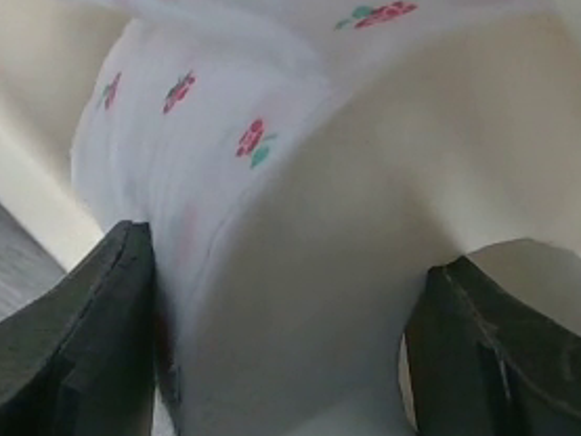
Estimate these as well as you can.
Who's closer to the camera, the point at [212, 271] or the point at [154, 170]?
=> the point at [212, 271]
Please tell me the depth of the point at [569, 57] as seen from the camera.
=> 4.4 inches
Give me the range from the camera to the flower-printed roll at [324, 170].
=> 4.2 inches
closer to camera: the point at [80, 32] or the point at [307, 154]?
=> the point at [307, 154]
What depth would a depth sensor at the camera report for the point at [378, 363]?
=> 4.8 inches
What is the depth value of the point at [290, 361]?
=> 4.6 inches
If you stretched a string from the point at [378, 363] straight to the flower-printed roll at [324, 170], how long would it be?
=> 1.2 inches
